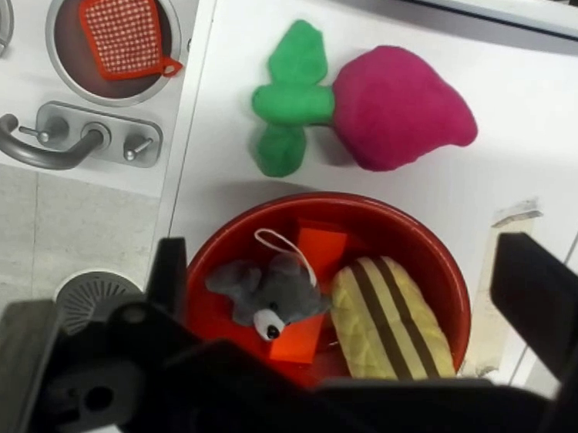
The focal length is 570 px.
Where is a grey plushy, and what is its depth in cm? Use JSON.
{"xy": [277, 298], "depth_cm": 30.7}
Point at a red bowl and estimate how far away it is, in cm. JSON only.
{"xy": [386, 233], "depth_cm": 30.8}
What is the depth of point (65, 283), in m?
1.32
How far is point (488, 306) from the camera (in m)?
0.35
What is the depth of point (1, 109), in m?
0.71
